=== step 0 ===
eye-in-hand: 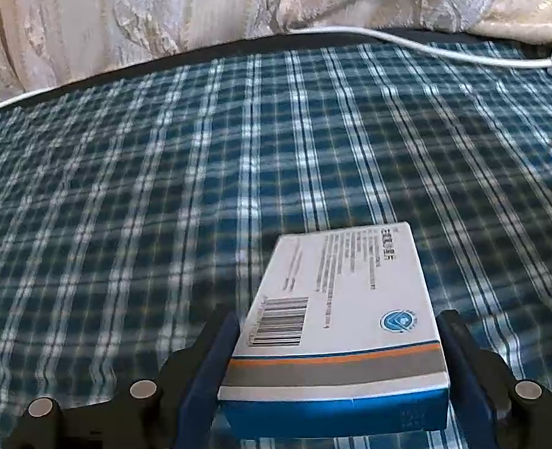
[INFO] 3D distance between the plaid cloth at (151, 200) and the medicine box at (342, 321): 16.9 centimetres
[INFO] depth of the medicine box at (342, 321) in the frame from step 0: 11.2 centimetres
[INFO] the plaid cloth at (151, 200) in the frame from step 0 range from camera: 23.8 centimetres
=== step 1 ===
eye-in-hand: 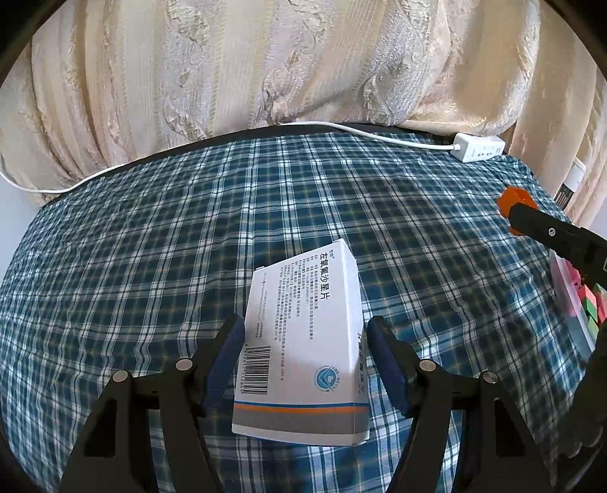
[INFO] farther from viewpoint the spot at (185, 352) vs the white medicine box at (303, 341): The spot at (185, 352)
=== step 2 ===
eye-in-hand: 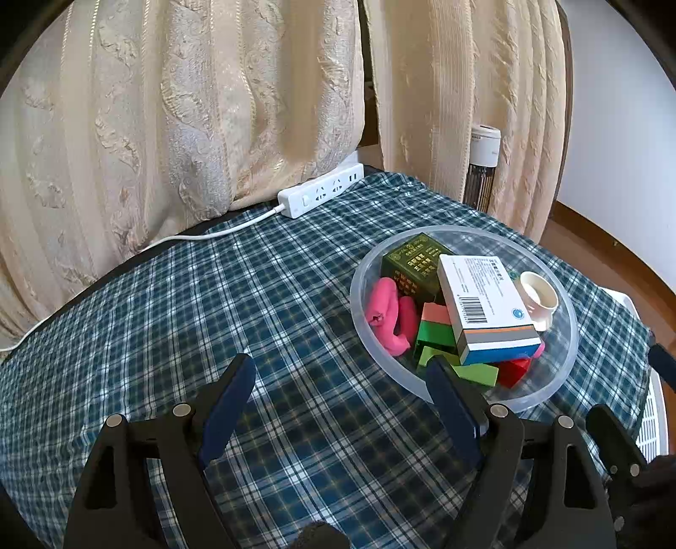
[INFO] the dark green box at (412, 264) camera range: 24.0 centimetres
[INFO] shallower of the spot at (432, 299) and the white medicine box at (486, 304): The white medicine box at (486, 304)
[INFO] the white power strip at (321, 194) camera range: 42.8 centimetres
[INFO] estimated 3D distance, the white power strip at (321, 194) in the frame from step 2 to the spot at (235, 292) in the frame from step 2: 23.4 centimetres
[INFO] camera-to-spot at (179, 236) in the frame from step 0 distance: 21.5 centimetres
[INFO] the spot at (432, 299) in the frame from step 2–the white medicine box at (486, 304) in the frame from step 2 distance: 5.5 centimetres
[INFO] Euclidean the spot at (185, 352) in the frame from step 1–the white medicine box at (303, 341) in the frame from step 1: 8.4 centimetres
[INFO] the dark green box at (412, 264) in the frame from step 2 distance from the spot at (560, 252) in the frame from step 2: 195.7 centimetres
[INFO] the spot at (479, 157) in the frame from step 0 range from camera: 23.0 centimetres
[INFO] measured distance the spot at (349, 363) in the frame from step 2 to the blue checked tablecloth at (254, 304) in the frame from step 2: 12.7 centimetres
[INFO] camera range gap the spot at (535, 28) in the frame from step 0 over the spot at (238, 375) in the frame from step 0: 19.8 centimetres
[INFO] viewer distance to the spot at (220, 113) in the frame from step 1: 31.6 centimetres
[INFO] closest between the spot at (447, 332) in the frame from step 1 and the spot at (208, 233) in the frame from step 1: The spot at (447, 332) in the frame from step 1
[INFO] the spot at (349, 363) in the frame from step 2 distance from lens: 21.1 centimetres
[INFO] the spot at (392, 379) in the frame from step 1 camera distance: 7.4 centimetres
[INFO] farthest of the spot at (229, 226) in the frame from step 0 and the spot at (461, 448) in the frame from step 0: The spot at (229, 226) in the frame from step 0
